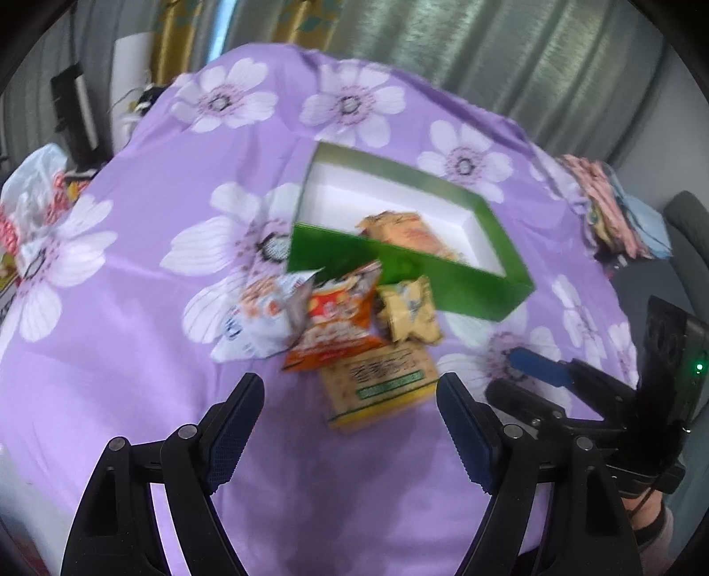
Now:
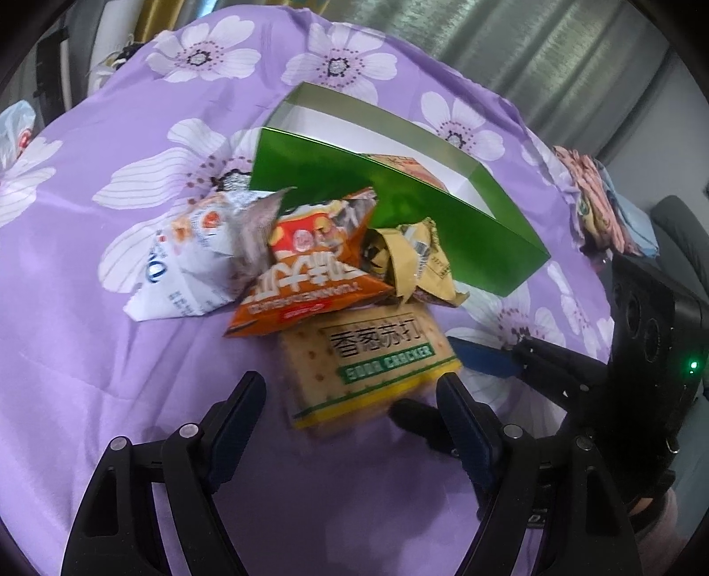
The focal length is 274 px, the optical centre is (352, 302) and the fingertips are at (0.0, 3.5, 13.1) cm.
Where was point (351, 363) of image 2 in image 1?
[365, 386]
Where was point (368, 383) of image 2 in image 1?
[377, 398]
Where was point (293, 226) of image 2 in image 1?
[323, 299]
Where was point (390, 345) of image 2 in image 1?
[392, 373]
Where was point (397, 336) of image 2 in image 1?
[397, 366]
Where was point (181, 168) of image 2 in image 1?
[229, 238]
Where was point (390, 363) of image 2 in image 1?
[391, 385]
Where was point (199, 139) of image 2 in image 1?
[237, 204]
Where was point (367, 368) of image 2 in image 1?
[376, 389]
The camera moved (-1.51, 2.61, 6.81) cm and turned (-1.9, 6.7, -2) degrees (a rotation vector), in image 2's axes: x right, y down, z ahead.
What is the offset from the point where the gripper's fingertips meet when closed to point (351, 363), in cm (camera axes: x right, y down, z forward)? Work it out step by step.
Same point in image 1: (365, 386)
Lens distortion: small
Without the rotation = (365, 386) rotated by (1.9, -6.7, 2) degrees = (330, 376)
Parallax in x = 330 - 351 = -21 px
Pixels from centre = 330 - 352 = -22 px
Depth = (focal length * move right - pixels from centre * move ahead) / parallax = (274 * (-1.51) - (-22) * 6.81) / (-21) = (-413.74 - (-149.82)) / (-21) = -263.92 / (-21) = 12.6 cm
Right of the camera = (x - centre x) * depth / focal length = (351 - 352) * 12.6 / 274 = 0.0 cm
Down from the camera = (y - centre y) * depth / focal length = (363 - 302) * 12.6 / 274 = 2.8 cm
Offset = (right, down, depth) - fingertips = (0.0, 2.8, 12.6) - (0.0, 3.5, 13.1) = (0.0, -0.7, -0.5) cm
Is that point where the fingertips would close? yes
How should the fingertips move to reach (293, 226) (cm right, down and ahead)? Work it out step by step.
Same point in image 1: (323, 299)
Lens distortion: small
Without the rotation = (323, 299) rotated by (1.9, -6.7, 2) degrees = (290, 288)
Parallax in y = 288 - 226 = 62 px
Pixels from centre = 288 - 302 = -14 px
Depth = (focal length * move down - pixels from centre * move ahead) / parallax = (274 * 2.61 - (-14) * 6.81) / 62 = (715.14 - (-95.34)) / 62 = 810.48 / 62 = 13.1 cm
Right of the camera: about -2.9 cm
Down from the camera: about -3.8 cm
Offset = (right, down, depth) - fingertips = (-2.9, -3.8, 13.1) - (0.0, 3.5, 13.1) = (-2.9, -7.3, 0.0) cm
Is that point where the fingertips would close? no
